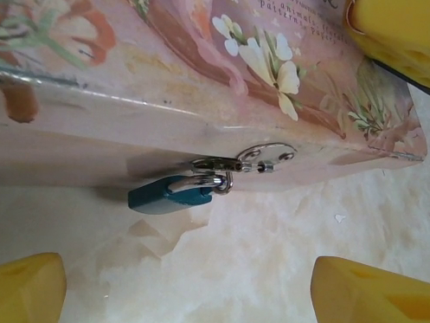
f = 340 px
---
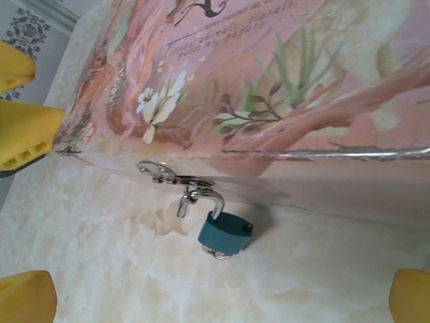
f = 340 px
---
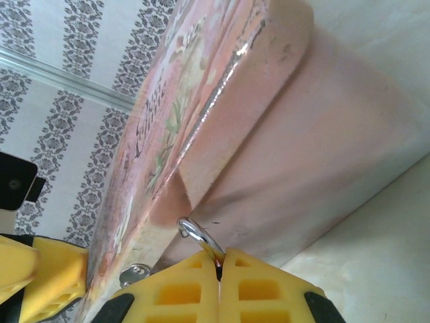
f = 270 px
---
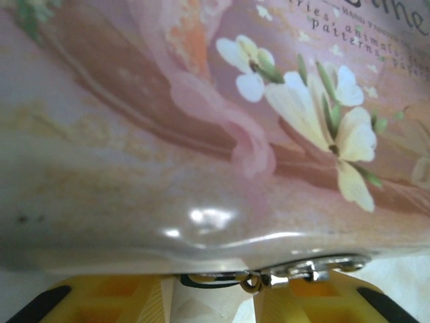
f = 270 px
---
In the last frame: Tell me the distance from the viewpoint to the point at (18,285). about 8.5cm
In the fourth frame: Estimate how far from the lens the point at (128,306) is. about 5.7cm
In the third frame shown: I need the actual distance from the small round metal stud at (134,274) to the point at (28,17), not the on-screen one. about 69.0cm
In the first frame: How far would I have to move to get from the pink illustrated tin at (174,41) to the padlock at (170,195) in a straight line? about 5.9cm
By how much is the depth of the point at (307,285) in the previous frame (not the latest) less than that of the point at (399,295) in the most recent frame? 9.8cm
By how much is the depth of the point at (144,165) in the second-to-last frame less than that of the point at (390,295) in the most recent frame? 3.3cm
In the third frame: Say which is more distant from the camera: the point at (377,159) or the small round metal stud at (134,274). the small round metal stud at (134,274)
